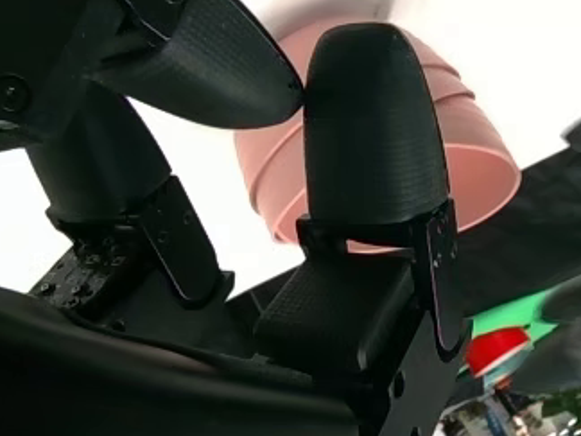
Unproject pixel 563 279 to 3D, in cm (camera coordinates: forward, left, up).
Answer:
(93.4, -37.5, -8.4)

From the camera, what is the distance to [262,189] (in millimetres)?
344

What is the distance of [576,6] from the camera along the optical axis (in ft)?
1.611

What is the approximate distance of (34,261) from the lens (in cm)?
39.2

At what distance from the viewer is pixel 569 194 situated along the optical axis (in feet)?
3.217

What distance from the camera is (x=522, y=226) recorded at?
0.953m

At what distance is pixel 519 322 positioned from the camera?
3.194ft

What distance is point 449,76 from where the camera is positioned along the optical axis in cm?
33.4

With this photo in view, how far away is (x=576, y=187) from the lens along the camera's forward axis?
985mm

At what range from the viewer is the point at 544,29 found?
0.495 metres
